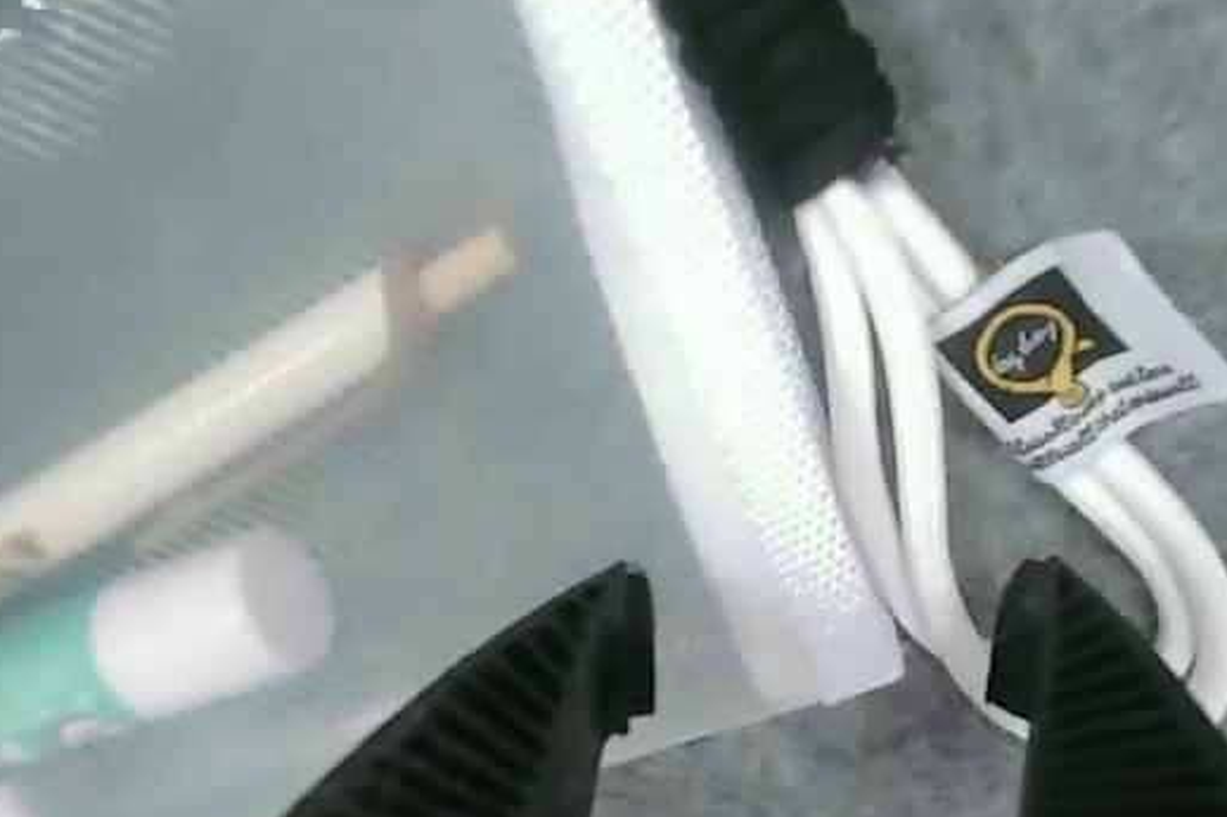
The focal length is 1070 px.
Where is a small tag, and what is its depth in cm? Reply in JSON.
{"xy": [1076, 358], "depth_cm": 13.2}
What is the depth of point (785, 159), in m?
0.12
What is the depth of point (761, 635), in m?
0.15
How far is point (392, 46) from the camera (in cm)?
12.2
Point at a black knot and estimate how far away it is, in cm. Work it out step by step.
Location: (768, 15)
Edge pixels: (692, 78), (840, 3)
Size in the image = sqrt((840 - 692)**2 + (78 - 3)**2) = 166 px
Physical size ~ 1.8 cm
Depth = focal length * physical size / size in the image = 1070 * 1.8 / 166 = 11.6 cm
